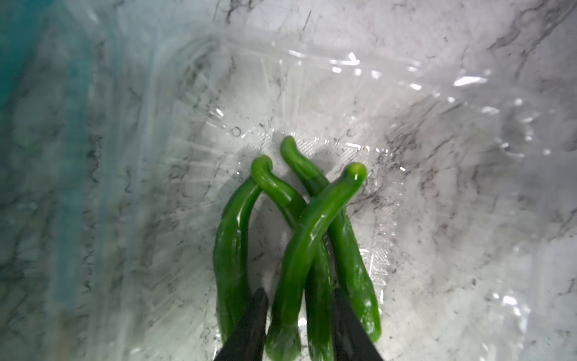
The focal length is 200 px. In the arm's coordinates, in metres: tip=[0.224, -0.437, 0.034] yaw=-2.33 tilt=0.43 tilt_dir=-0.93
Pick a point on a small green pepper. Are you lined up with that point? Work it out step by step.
Small green pepper: at (231, 245)
Where the gripper would land: (293, 297)
Error right in the image ~ -0.031 m
Error up in the image ~ 0.021 m
Image right, in the arm's axes = (cos(yaw), sin(yaw)) = (cos(-2.33), sin(-2.33)) = (-0.688, -0.725)
Image up, in the arm's axes = (-sin(yaw), cos(yaw)) = (0.725, -0.688)
Move = error right * image right + error up * image up = -0.031 * (-0.688, -0.725) + 0.021 * (0.725, -0.688) = (0.037, 0.008) m
Target = tip + move = (0.224, -0.437) + (0.037, 0.008) = (0.261, -0.429) m
Distance to move = sqrt(0.037**2 + 0.008**2) = 0.038 m
Lined up (within 0.02 m)? 0.038 >= 0.02, so no
